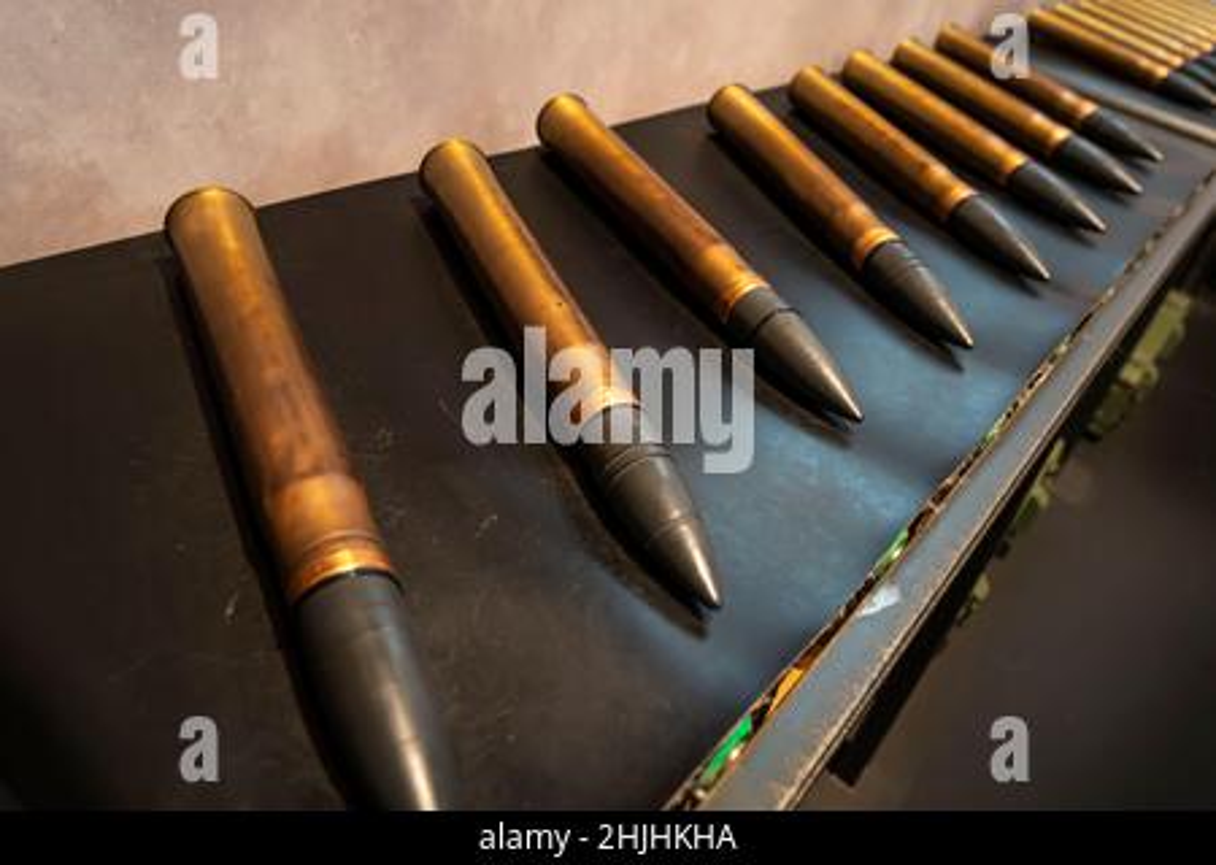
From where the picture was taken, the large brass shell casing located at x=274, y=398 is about 44.4 cm away.
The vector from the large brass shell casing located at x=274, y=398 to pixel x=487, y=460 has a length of 9.0 cm.
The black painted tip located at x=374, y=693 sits 37.2 cm from the camera.
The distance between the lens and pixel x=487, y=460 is 48.8 cm.
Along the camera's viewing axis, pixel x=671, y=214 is 61.7 cm out.
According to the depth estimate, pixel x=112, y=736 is 37.8 cm from the camera.
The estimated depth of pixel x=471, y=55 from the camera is 65.4 cm.
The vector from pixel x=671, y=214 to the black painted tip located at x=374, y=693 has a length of 32.8 cm.
